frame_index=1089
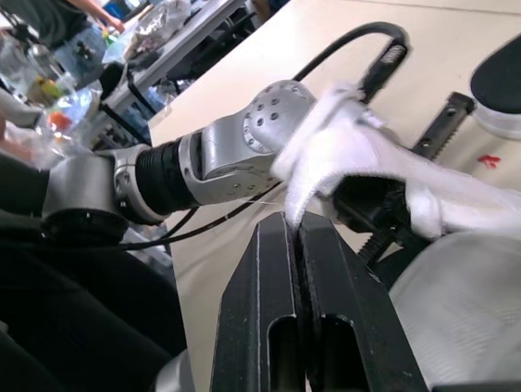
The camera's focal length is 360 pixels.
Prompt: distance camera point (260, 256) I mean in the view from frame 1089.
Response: Roughly 2.9 inches.

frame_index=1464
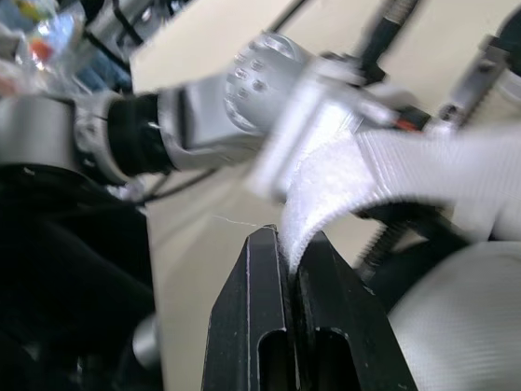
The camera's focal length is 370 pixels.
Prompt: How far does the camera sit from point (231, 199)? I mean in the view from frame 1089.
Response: Approximately 10.7 inches.

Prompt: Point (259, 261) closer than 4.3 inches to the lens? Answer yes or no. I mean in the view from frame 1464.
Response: yes

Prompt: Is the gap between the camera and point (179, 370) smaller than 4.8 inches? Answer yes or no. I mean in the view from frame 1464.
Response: no

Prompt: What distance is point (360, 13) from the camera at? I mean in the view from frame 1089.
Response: The depth is 19.0 inches.

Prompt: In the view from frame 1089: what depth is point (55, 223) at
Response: Around 10.9 inches.

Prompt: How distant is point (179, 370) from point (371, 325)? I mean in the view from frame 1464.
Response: Best guess: 8.3 inches.

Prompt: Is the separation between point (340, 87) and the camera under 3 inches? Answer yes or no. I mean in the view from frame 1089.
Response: no

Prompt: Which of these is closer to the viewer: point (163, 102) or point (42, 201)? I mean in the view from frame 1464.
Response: Point (163, 102), I think.

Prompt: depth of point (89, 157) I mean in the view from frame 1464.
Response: Around 9.5 inches.

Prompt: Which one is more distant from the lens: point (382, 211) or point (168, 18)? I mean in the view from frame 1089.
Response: Point (168, 18), I'd say.

